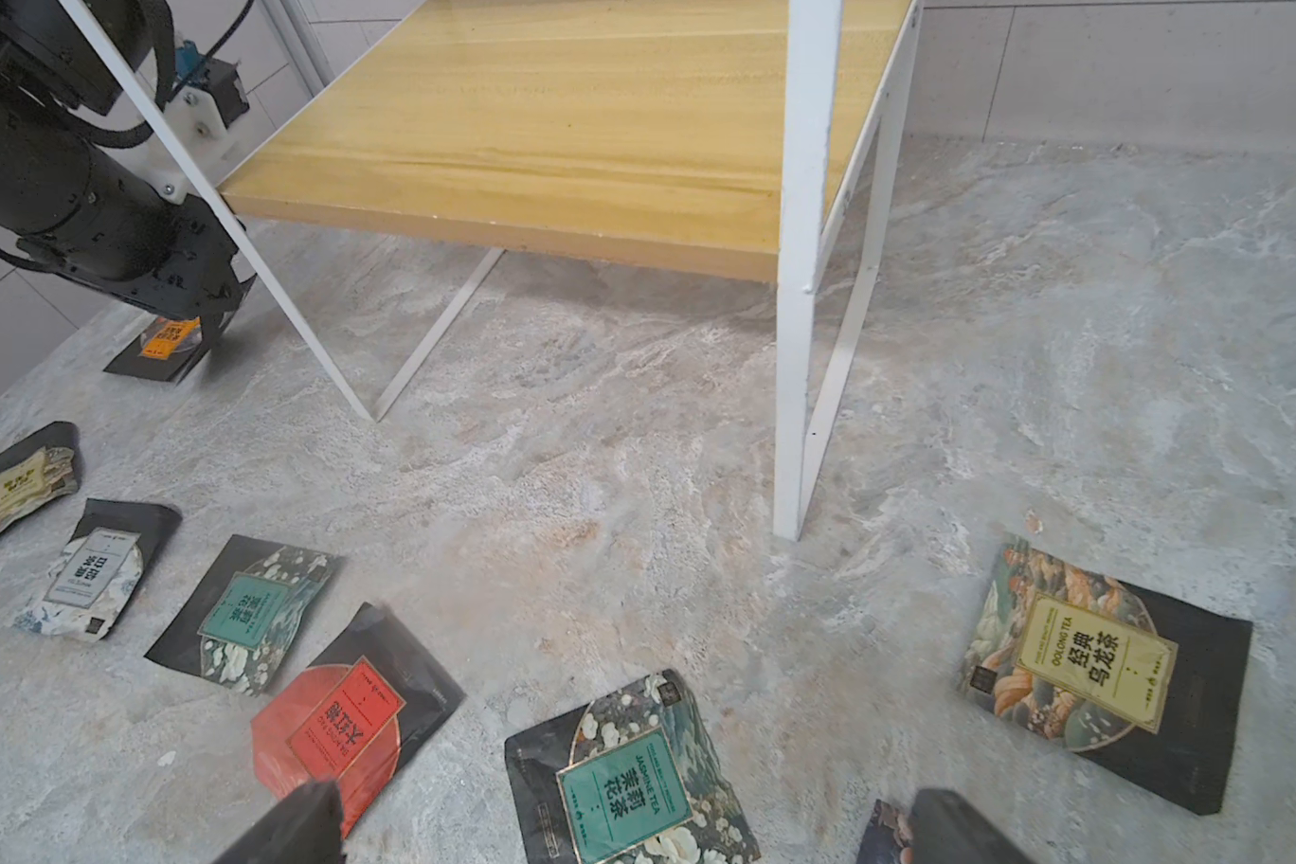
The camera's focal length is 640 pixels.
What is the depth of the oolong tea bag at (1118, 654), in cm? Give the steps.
Actual size ≈ 7.4 cm
Edges: (1082, 755), (1143, 588)
Size in the image = √((1143 - 1082)² + (755 - 588)²) = 178 px
Distance from the camera = focal length × actual size / size in the image = 640 × 7.4 / 178 = 26.6 cm
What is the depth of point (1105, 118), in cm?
44.8
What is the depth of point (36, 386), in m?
0.57
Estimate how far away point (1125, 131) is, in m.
0.45
